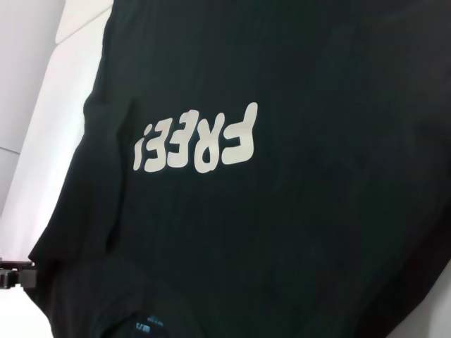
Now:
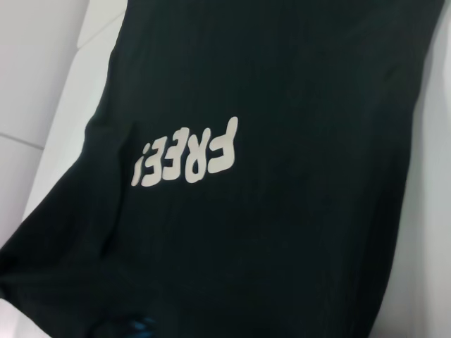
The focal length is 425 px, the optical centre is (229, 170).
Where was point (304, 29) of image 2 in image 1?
[337, 60]
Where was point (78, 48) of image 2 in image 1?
[57, 44]
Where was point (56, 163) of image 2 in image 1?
[35, 173]
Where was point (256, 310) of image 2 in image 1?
out of view
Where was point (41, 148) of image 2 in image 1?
[18, 153]
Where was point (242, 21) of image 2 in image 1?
[255, 39]
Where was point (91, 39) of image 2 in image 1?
[73, 35]
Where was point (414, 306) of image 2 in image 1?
out of view
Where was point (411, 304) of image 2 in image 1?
out of view
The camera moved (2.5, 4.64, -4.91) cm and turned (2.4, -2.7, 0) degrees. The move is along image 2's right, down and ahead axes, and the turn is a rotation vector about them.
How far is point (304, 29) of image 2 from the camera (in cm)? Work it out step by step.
Same point in image 1: (337, 60)
Lens distortion: small
Corrected for the turn = (337, 60) rotated by (-2.4, 2.7, 0) degrees = (357, 77)
Shift in x = 357 - 304 = 53 px
Pixels from centre = 357 - 229 = 128 px
Depth = (focal length * move right - pixels from centre * move ahead) / shift = (425 * 2.5 - 128 * (-4.91)) / 53 = (1062.5 - (-628.48)) / 53 = 1690.98 / 53 = 31.9 cm
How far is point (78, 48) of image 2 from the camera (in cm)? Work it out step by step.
Same point in image 1: (57, 44)
Lens distortion: small
Corrected for the turn = (57, 44) rotated by (-2.4, 2.7, 0) degrees = (82, 65)
Shift in y = 65 - 48 = 17 px
Pixels from centre = 65 - 170 = -105 px
Depth = (focal length * move down - pixels from centre * move ahead) / shift = (425 * 4.64 - (-105) * (-4.91)) / 17 = (1972 - 515.55) / 17 = 1456.45 / 17 = 85.7 cm
